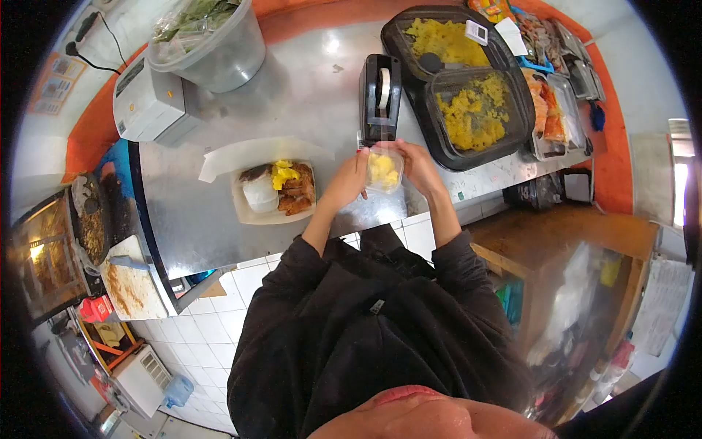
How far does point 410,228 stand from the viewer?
140.3cm

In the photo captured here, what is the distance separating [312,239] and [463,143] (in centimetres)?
40.6

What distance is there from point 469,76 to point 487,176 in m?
0.277

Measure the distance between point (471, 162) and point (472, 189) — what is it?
0.267 ft

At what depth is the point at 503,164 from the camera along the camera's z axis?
1.740 ft

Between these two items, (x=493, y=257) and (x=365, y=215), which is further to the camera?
(x=493, y=257)

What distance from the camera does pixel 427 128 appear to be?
492mm

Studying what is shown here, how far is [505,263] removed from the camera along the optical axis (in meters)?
0.815

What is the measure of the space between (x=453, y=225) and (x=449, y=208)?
0.110 feet

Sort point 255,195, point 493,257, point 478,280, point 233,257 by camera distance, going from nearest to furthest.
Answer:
point 478,280 → point 255,195 → point 233,257 → point 493,257

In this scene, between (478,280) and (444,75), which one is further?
(444,75)

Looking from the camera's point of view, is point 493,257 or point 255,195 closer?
point 255,195

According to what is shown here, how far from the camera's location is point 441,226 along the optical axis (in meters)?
0.393

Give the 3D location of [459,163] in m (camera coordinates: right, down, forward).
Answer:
(0.243, -0.119, 0.488)

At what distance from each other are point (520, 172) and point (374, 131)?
468 millimetres

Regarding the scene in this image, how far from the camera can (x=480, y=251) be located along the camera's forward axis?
0.971 m

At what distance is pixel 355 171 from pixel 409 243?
44.29 inches

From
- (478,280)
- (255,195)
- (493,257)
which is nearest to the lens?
(478,280)

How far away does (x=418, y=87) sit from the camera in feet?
1.525

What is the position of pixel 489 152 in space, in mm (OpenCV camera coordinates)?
(324, -150, 469)

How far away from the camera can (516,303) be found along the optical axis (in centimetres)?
106.5

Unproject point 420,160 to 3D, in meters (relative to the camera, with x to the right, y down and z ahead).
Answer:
(0.110, -0.092, 0.371)

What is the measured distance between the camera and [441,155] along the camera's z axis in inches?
19.74
